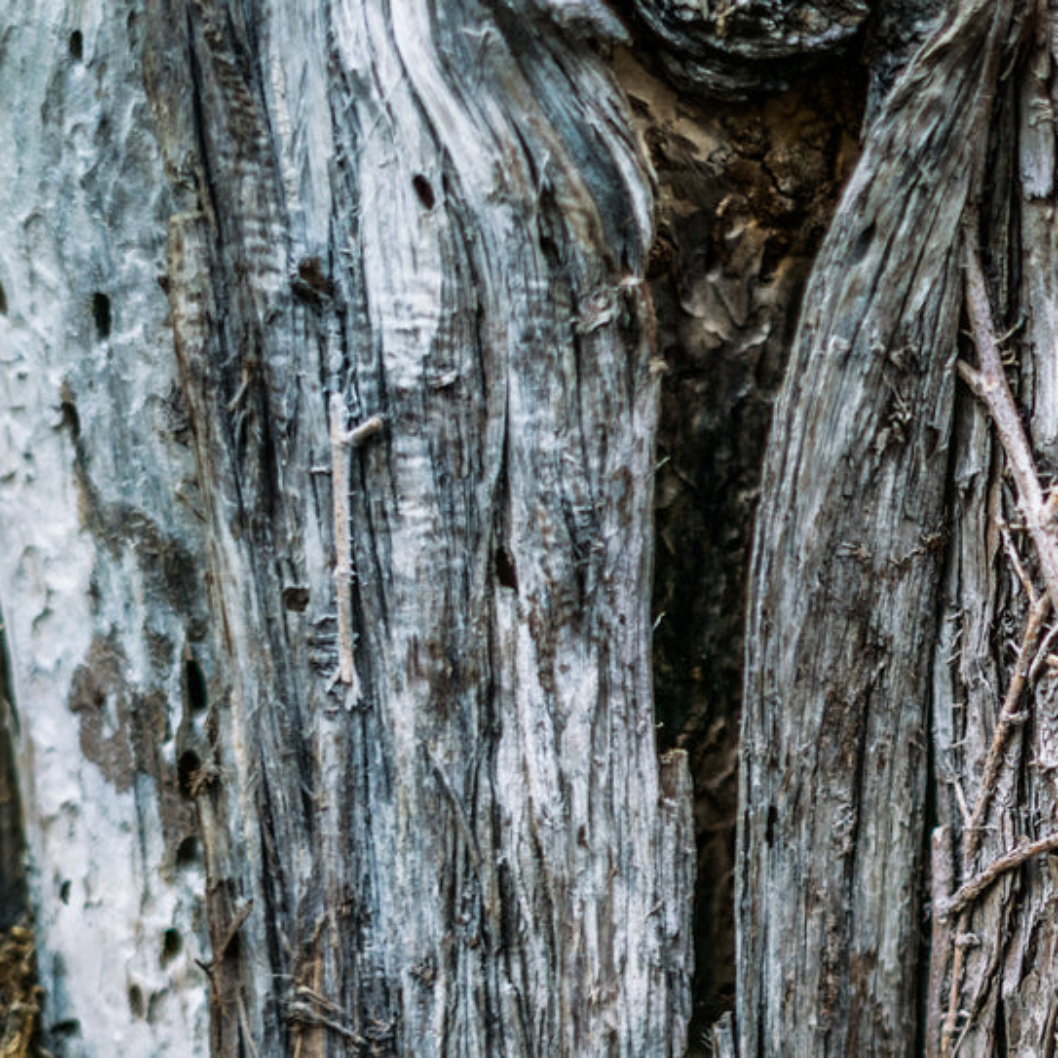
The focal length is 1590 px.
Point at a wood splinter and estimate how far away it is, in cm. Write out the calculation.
Position in the image: (343, 534)
Edges: (343, 394), (347, 706)
Span in pixels = sqrt((347 - 343)^2 + (706 - 394)^2) = 312 px
Real span ≈ 6.5 cm
Depth = focal length * real span / span in pixels = 1590 * 6.5 / 312 = 33.1 cm
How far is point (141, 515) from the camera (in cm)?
35.3
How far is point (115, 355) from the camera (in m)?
0.35
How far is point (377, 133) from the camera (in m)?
0.33
